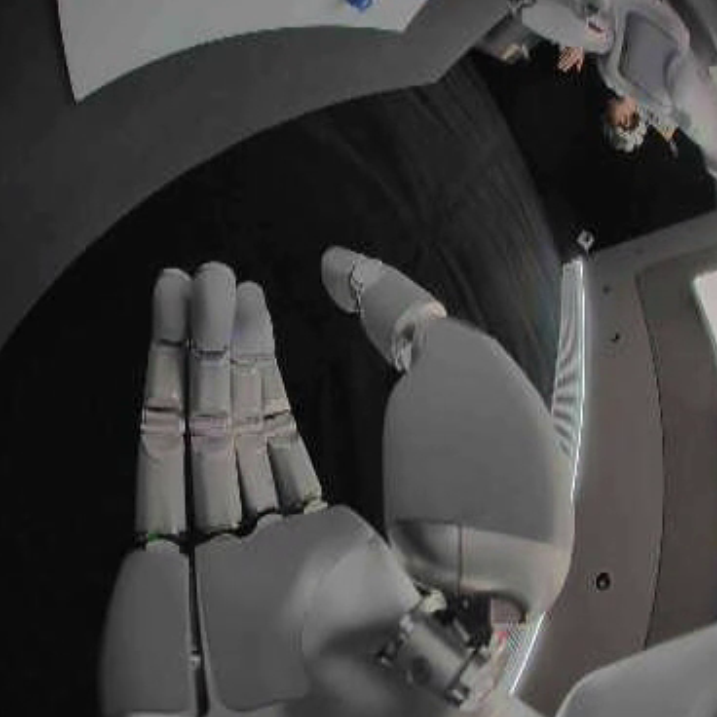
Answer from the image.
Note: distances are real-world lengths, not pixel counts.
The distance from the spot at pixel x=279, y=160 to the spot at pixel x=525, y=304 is 149.2 centimeters.
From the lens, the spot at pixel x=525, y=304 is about 143.7 centimeters away.
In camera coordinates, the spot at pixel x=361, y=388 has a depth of 64.8 centimeters.
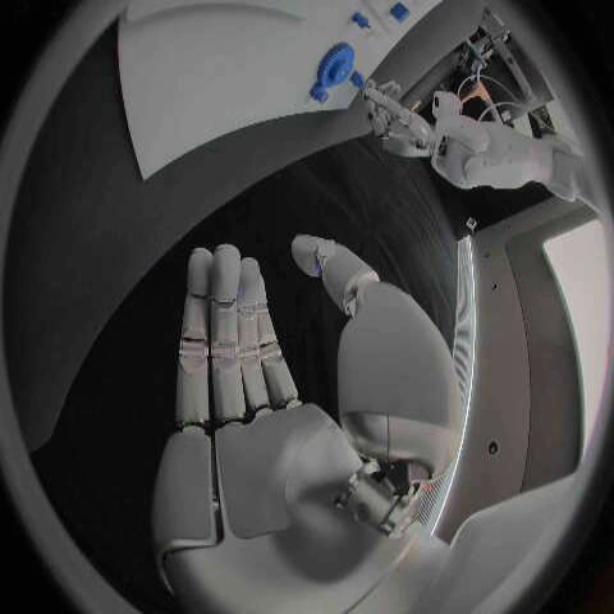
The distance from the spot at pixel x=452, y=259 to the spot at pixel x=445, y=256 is 27.9 centimeters.
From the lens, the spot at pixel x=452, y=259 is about 168.2 centimeters away.
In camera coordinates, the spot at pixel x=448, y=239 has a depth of 175.0 centimeters.
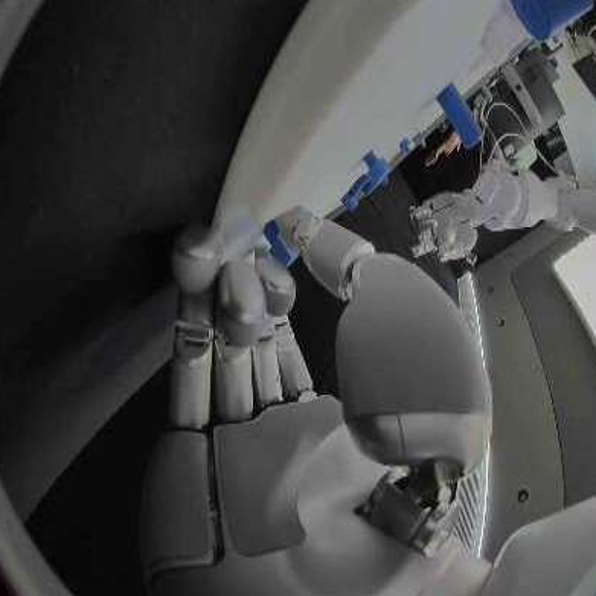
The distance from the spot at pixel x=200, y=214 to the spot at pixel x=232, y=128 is 3.5 centimeters.
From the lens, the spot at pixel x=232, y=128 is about 5.2 centimeters away.
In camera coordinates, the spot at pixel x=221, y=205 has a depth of 7.2 centimeters.
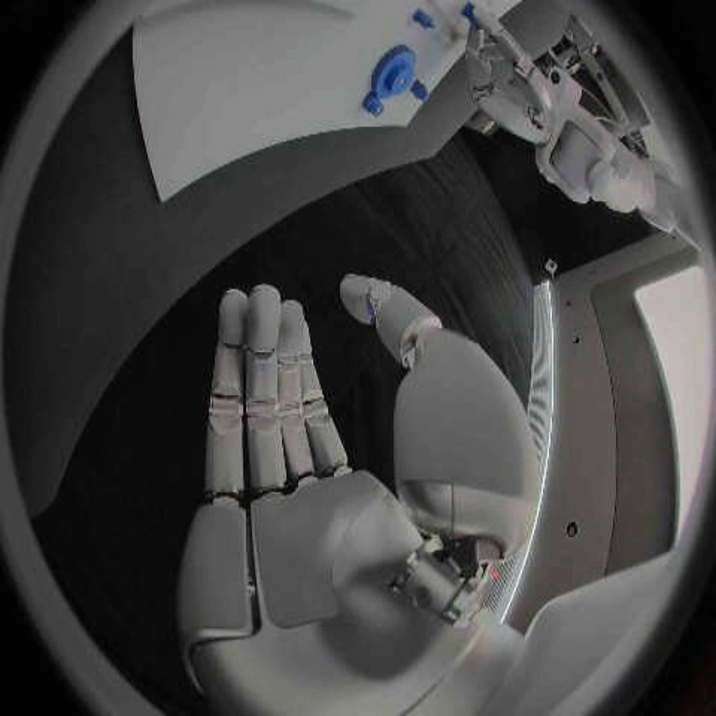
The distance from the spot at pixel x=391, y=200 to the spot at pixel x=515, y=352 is 132.5 centimeters.
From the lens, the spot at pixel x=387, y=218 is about 83.2 centimeters away.
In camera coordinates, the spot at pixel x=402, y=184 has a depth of 95.2 centimeters.
